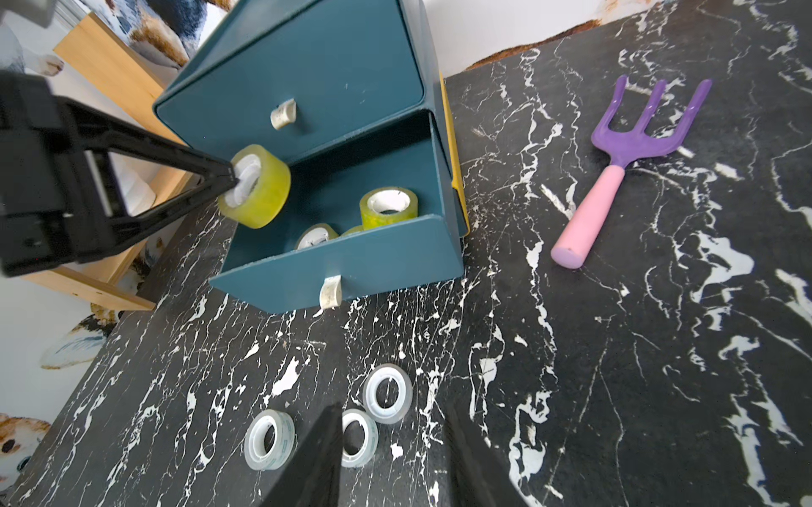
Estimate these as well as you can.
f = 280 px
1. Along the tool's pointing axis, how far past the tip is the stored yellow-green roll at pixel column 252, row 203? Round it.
~13 centimetres
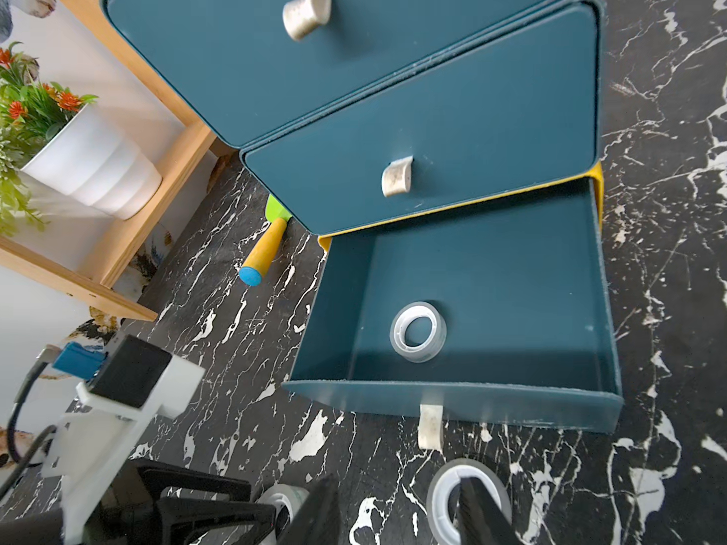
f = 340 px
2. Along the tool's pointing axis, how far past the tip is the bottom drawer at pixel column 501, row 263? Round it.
~18 centimetres
